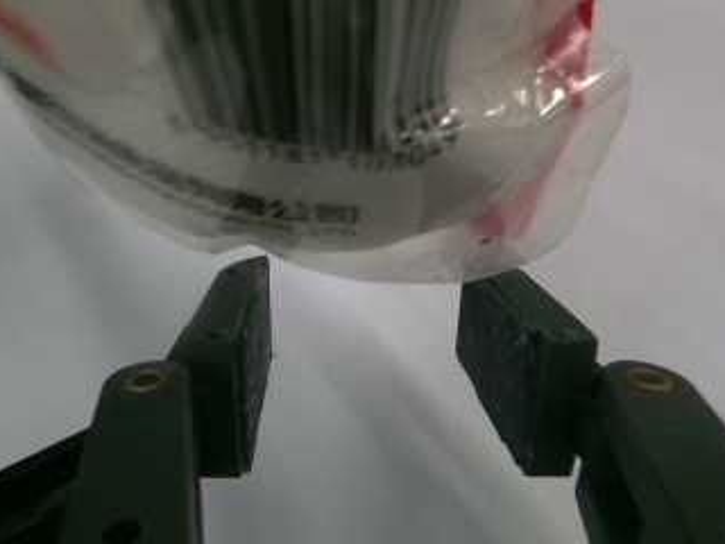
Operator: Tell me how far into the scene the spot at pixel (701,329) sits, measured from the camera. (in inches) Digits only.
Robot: 5.6
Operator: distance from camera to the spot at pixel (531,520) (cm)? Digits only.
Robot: 12.3
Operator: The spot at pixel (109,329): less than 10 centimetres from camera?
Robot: Nope.
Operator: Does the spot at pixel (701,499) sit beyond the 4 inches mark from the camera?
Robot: Nope.
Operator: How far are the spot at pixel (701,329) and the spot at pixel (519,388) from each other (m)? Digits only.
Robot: 0.094
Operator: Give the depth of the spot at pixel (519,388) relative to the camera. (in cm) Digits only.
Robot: 7.9
